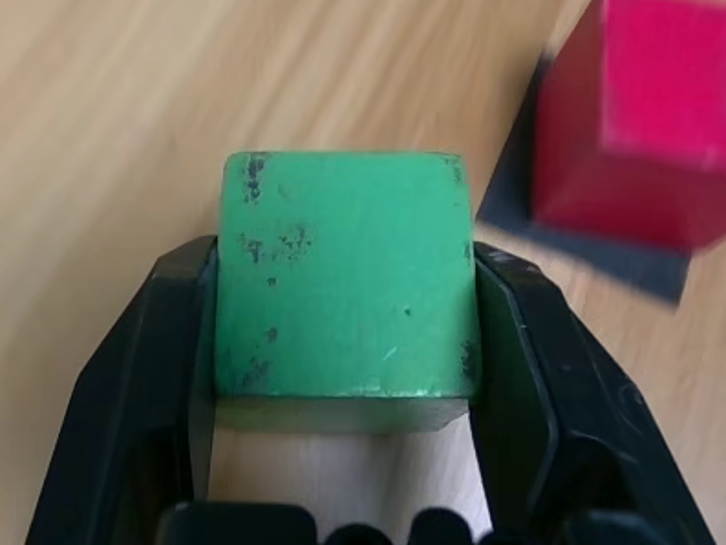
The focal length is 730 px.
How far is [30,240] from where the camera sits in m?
0.157

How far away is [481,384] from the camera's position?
4.23 inches

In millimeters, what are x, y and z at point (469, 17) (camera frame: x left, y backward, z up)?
(-28, -193, 69)

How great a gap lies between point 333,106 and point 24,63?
8.0cm

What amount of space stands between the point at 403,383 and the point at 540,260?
0.249 ft

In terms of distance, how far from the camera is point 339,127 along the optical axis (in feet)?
0.579

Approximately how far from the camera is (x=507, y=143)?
18.1 cm

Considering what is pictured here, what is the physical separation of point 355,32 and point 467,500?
11.8 centimetres

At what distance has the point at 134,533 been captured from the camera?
73 millimetres

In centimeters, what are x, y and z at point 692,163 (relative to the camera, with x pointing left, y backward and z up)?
(-6.1, -14.0, 2.1)

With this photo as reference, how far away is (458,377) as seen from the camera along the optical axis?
107 mm

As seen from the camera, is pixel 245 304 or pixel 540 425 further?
pixel 245 304

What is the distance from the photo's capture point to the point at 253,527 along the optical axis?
62mm

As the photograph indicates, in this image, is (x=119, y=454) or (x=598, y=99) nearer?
(x=119, y=454)

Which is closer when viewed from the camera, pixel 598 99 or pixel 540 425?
pixel 540 425

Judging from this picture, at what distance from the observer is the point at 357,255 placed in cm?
11.1

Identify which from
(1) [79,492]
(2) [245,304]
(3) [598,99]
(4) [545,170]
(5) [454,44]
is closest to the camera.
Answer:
(1) [79,492]

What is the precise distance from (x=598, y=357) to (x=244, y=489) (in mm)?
80

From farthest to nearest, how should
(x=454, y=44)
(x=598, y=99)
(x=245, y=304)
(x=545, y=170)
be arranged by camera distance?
(x=454, y=44), (x=545, y=170), (x=598, y=99), (x=245, y=304)

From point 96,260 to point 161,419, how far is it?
3.56 inches

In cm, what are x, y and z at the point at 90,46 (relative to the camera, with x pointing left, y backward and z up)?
(7.0, -17.7, 5.8)

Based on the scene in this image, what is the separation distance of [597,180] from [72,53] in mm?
130

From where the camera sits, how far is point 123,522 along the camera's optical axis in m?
0.070
